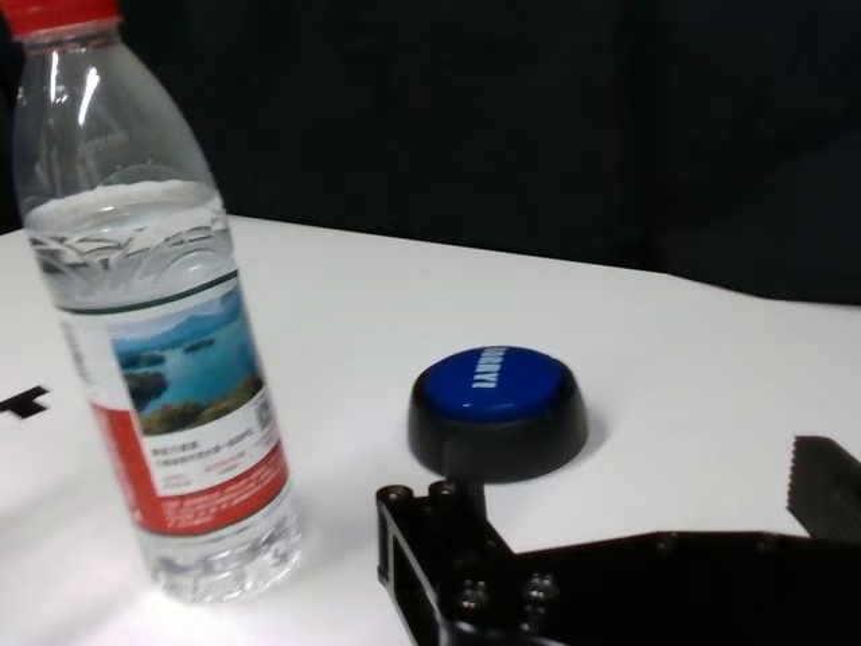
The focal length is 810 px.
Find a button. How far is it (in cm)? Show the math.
Position in the image: (497, 396)
Edges: (409, 415), (585, 415)
Apparent span = 585 - 409 = 176 px
Real span ~ 8.3 cm
Depth = focal length * real span / apparent span = 810 * 8.3 / 176 = 38.2 cm
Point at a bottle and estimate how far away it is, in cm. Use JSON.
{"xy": [155, 350], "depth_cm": 26.4}
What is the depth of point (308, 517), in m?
0.356
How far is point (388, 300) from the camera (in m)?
0.581
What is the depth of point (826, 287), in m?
0.494
